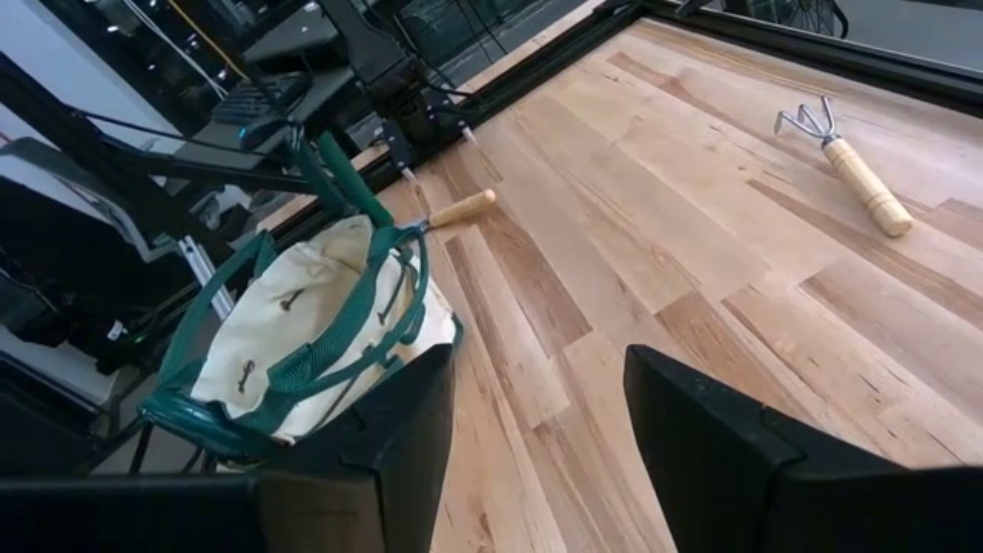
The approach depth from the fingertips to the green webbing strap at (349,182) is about 26 cm.
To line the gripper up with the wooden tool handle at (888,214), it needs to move 25 cm to the right.
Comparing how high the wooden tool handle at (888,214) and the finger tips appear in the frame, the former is higher.
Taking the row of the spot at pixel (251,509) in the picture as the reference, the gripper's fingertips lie above it.
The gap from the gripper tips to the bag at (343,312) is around 24 cm.
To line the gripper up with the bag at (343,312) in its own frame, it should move 11 cm to the left and 8 cm down.
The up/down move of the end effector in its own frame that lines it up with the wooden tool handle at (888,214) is 2 cm down.
